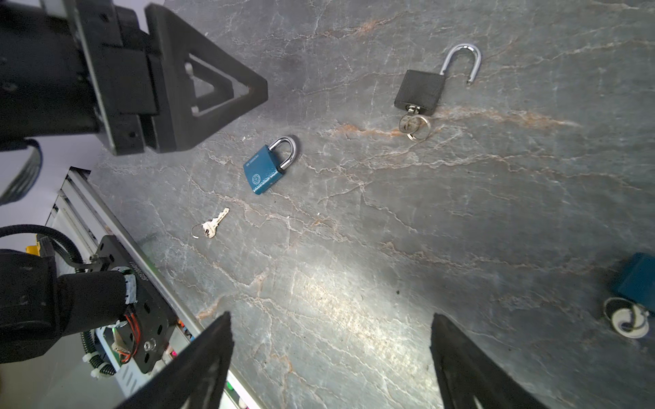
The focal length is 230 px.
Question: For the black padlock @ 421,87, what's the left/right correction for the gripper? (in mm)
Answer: 75 right

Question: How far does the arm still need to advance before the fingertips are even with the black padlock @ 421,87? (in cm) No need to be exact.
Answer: 14

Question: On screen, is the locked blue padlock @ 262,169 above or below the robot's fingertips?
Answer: above

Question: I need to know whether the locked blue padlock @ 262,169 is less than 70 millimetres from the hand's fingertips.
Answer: no

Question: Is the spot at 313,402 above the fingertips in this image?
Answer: no

